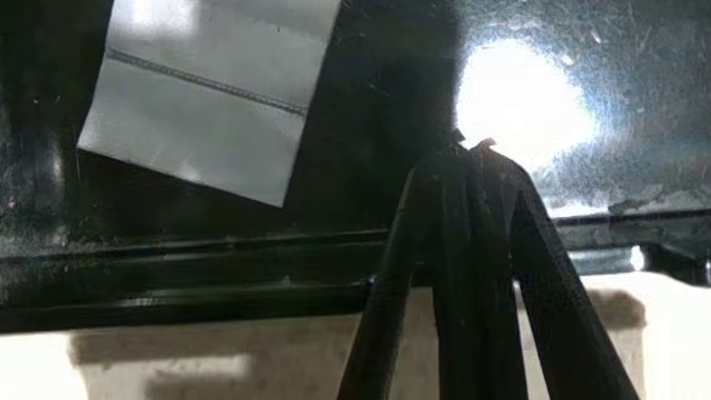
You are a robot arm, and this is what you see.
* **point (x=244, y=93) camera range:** 15.1 centimetres
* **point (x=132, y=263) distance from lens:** 15.1 centimetres
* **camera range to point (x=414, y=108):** 14.9 centimetres
